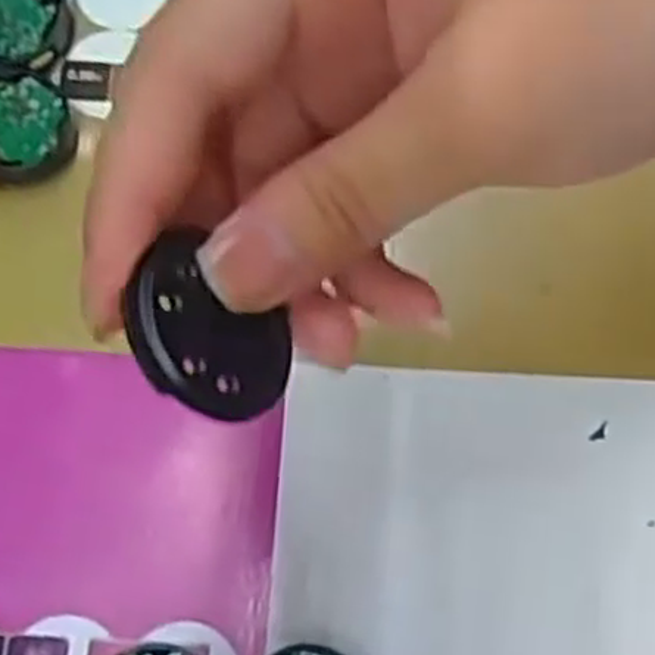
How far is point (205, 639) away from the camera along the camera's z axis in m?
0.25

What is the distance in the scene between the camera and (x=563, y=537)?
0.25 meters

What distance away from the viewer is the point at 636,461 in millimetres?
257

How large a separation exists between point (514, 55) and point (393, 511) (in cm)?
13.4

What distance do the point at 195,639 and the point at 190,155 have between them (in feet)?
0.46

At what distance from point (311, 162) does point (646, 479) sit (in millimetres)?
140

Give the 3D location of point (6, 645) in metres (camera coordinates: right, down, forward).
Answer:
(-0.077, 0.076, 0.253)

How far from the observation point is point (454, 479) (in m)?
0.26

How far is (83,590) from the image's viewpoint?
0.26 metres

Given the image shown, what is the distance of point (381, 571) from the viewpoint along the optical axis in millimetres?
252

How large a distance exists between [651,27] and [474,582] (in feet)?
0.47

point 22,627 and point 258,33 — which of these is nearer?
point 258,33

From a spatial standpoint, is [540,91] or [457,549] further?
[457,549]

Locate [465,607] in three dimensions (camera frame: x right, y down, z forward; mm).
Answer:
(34, 68, 249)

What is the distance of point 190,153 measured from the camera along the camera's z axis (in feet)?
0.50

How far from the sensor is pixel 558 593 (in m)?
0.25

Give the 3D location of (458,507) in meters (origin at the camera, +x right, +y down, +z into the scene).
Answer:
(0.032, 0.045, 0.256)

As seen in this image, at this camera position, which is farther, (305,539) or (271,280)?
(305,539)

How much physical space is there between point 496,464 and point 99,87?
5.97 inches

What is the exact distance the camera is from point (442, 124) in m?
0.15

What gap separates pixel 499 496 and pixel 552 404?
0.03 metres
